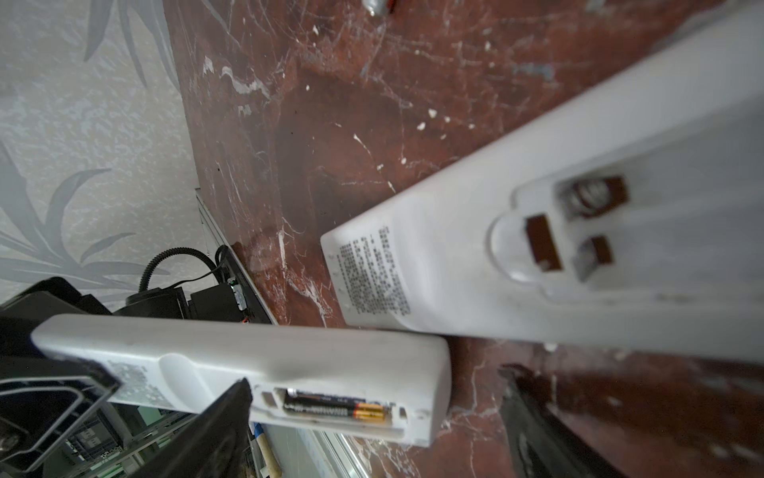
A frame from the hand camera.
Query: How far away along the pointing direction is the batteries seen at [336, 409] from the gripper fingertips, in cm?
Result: 0.5
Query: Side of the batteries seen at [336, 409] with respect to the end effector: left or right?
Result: left
